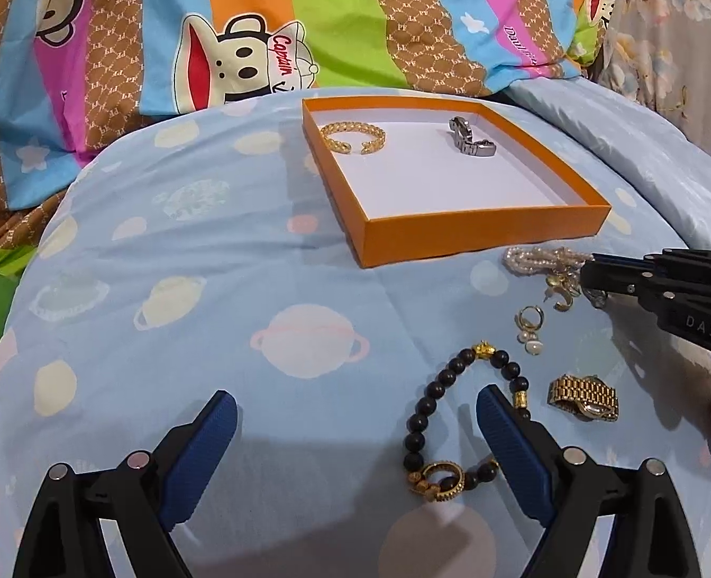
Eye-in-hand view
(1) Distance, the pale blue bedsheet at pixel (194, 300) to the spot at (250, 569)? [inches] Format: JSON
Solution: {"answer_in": 5.1}
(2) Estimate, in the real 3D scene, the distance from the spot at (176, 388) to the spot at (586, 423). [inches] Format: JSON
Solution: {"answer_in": 7.7}
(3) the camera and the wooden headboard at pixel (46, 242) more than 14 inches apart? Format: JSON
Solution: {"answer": null}
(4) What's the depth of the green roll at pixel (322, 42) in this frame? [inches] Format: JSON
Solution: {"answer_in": null}
